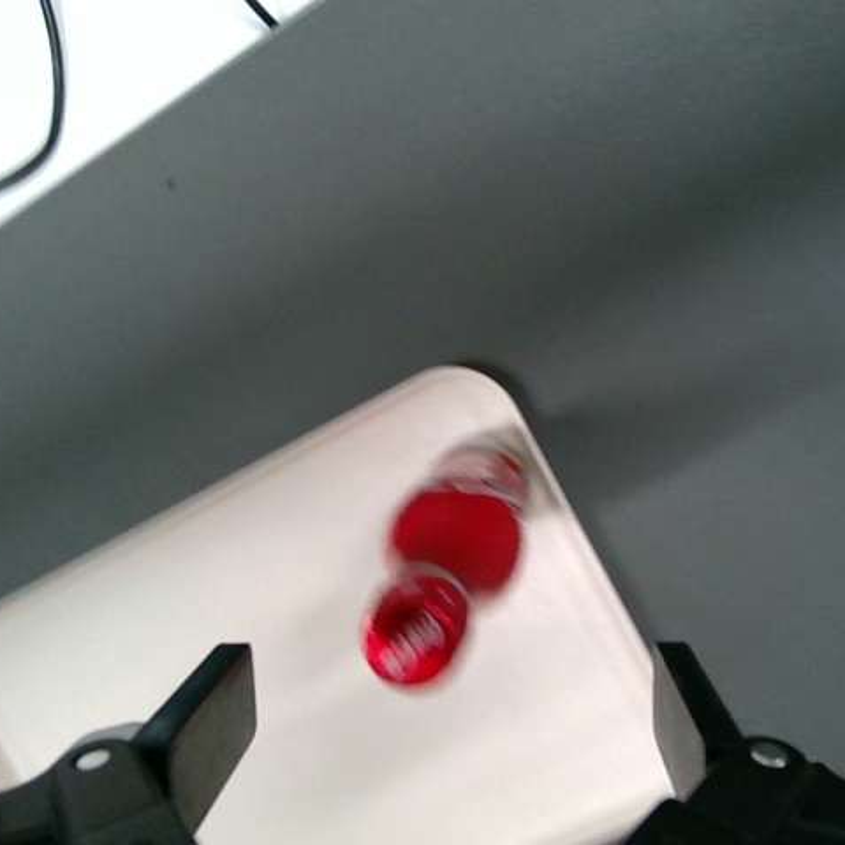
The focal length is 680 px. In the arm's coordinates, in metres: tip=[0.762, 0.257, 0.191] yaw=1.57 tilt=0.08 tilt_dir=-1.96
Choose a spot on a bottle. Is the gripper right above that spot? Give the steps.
Bottle: at (455, 544)
Spot straight below the gripper: (463, 600)
Offset right in the picture ≈ -0.007 m
Offset up in the picture ≈ 0.005 m
Picture right, in the arm's axes = (cos(yaw), sin(yaw)) = (cos(1.57), sin(1.57)) = (0.001, 1.000)
Picture up, in the arm's axes = (-sin(yaw), cos(yaw)) = (-1.000, 0.001)
Move = offset right * picture right + offset up * picture up = -0.007 * (0.001, 1.000) + 0.005 * (-1.000, 0.001) = (-0.005, -0.007) m
New position = tip + move = (0.762, 0.257) + (-0.005, -0.007) = (0.757, 0.250) m
Length of the move = sqrt((-0.005)^2 + (-0.007)^2) = 0.009 m
Lined up (within 0.02 m)? 0.009 < 0.02, so yes
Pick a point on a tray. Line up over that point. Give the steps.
Tray: at (529, 749)
Spot straight below the gripper: (463, 600)
Offset right in the picture ≈ 0.013 m
Offset up in the picture ≈ -0.142 m
Picture right, in the arm's axes = (cos(yaw), sin(yaw)) = (cos(1.57), sin(1.57)) = (0.001, 1.000)
Picture up, in the arm's axes = (-sin(yaw), cos(yaw)) = (-1.000, 0.001)
Move = offset right * picture right + offset up * picture up = 0.013 * (0.001, 1.000) + (-0.142) * (-1.000, 0.001) = (0.142, 0.013) m
New position = tip + move = (0.762, 0.257) + (0.142, 0.013) = (0.904, 0.270) m
Length of the move = sqrt(0.142^2 + 0.013^2) = 0.143 m
Lined up to begin with (within 0.02 m)? 0.143 >= 0.02, so no
